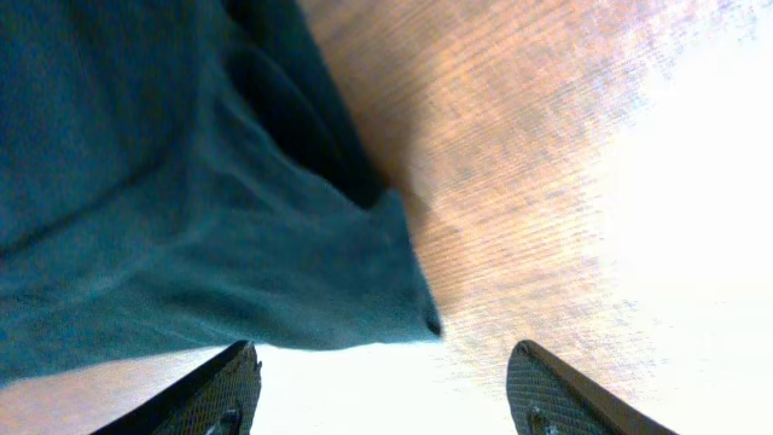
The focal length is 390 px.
Question: How far forward is the fabric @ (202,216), measured from the fingertips along where the gripper points? Tell me briefly.
Answer: Close to 8.2 centimetres.

Question: Is the fabric within 4 centimetres of the gripper's line of approach? Yes or no?
Answer: No.

